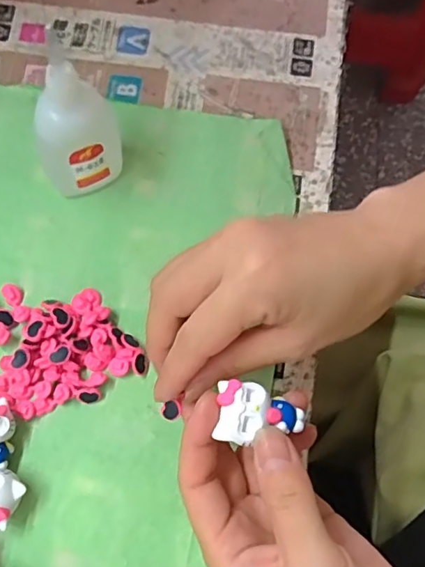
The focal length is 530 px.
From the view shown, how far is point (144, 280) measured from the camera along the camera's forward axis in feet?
0.980

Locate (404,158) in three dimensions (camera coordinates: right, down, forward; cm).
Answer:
(42.0, -26.1, 129.1)

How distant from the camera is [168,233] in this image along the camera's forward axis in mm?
311

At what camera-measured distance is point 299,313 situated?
206 mm

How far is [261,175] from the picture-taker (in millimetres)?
326

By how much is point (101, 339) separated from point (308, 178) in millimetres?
155

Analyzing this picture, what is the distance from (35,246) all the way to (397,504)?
0.899 feet

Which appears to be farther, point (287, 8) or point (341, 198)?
point (341, 198)

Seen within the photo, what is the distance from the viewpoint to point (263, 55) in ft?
1.200

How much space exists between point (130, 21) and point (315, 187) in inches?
6.31

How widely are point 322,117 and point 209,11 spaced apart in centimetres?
10.3

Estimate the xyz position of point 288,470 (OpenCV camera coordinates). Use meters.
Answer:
(0.028, 0.071, 0.193)

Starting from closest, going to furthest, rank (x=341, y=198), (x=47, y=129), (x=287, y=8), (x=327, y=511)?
(x=327, y=511), (x=47, y=129), (x=287, y=8), (x=341, y=198)

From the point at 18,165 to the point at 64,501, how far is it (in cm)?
19.6

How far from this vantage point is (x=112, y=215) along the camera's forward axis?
0.316m

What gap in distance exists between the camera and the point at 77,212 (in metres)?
0.313

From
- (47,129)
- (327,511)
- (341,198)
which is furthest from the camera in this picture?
(341,198)

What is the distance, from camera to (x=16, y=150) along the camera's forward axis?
0.326m

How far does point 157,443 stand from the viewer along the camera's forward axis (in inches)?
10.60

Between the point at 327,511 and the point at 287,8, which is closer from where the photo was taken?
the point at 327,511

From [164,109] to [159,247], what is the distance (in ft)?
0.298

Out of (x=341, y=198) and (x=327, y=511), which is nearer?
(x=327, y=511)

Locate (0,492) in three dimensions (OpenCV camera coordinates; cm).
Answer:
(-10.3, 10.1, 23.6)
